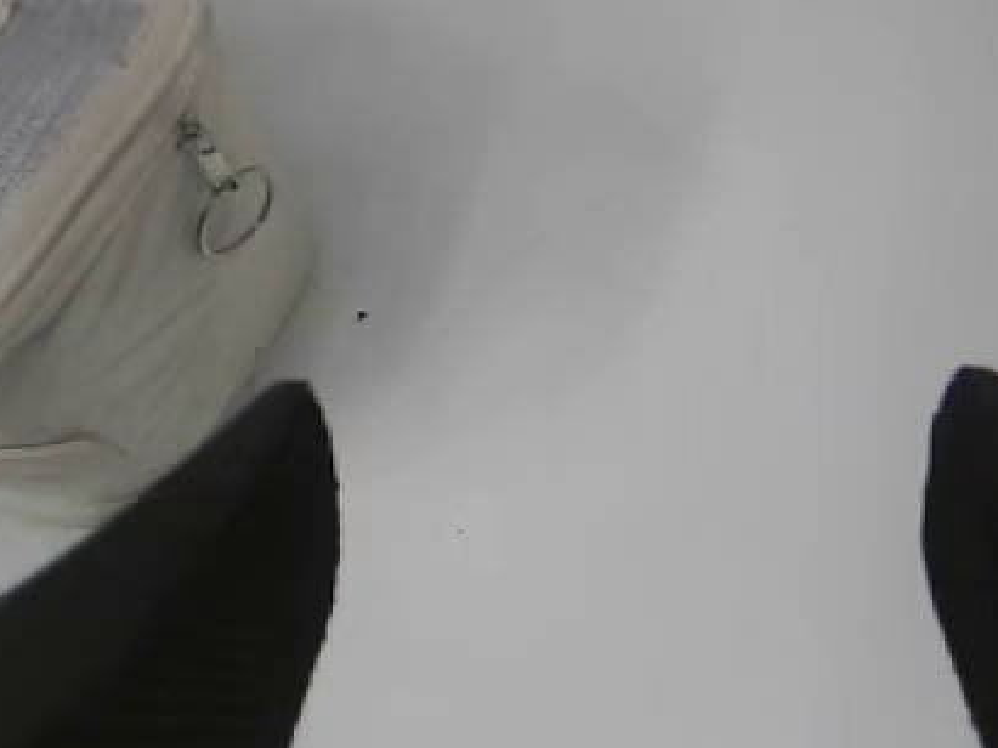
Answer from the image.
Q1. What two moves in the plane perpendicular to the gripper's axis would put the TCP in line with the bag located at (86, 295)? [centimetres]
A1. Move 13.2 centimetres to the left and 6.3 centimetres down.

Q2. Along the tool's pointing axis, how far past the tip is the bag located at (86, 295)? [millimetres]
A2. The bag located at (86, 295): 164 millimetres.

